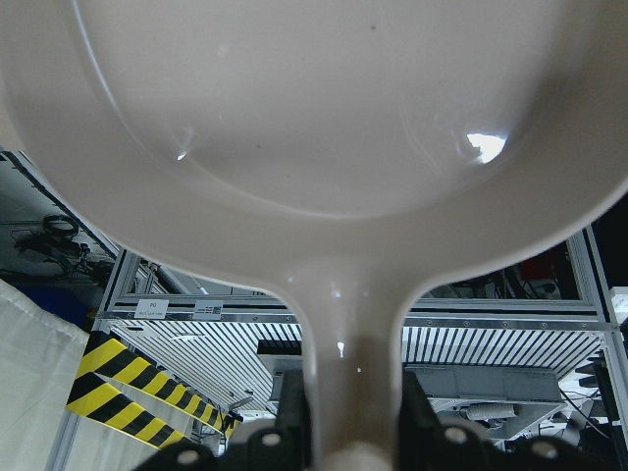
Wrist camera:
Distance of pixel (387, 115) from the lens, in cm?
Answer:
17.8 centimetres
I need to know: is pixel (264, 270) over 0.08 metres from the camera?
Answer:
yes
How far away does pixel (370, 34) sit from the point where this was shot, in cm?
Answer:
16.9 centimetres
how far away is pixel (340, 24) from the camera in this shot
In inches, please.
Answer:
6.6 inches
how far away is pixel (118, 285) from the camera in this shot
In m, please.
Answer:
1.123 metres
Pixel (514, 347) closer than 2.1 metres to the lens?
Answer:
yes
